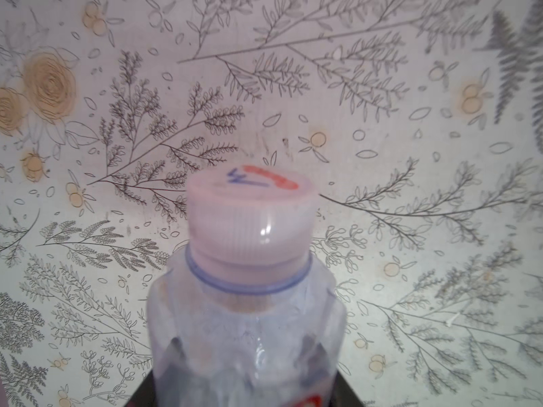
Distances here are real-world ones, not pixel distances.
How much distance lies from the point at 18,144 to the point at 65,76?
0.205 ft

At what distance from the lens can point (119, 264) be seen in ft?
0.528

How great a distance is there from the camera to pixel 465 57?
13.2cm

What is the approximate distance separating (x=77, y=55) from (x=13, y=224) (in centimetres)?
13.5

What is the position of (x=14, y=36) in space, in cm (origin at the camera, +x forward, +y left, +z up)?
(13.5, 16.8, 10.3)

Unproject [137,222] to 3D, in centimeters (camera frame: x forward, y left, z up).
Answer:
(15.4, 9.7, -1.3)

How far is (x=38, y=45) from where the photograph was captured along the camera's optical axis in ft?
0.444

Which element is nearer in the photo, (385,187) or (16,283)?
(385,187)

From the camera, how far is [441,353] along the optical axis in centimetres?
16.3

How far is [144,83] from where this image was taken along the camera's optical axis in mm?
138

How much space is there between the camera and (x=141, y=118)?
0.464 ft

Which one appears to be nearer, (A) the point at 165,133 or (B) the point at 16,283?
(A) the point at 165,133

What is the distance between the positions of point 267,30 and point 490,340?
22.4 cm

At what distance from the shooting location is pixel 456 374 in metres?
0.165

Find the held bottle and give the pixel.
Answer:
(246, 317)

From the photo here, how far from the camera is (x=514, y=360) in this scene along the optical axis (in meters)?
0.161

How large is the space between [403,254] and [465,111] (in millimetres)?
80

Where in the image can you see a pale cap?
(248, 218)

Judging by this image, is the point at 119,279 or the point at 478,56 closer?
the point at 478,56
